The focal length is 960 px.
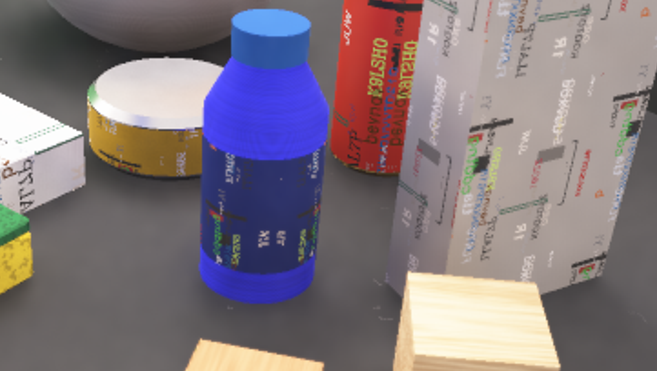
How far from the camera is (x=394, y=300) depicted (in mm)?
408

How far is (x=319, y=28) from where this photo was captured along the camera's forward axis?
68.7 cm

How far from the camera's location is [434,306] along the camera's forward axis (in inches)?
12.98

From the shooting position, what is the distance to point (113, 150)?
0.473 metres

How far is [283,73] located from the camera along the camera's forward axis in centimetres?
35.9

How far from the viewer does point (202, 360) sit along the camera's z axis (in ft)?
0.988

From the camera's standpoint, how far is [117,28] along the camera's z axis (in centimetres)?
57.8

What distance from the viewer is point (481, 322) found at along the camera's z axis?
324 mm

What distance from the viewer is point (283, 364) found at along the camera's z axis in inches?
11.94
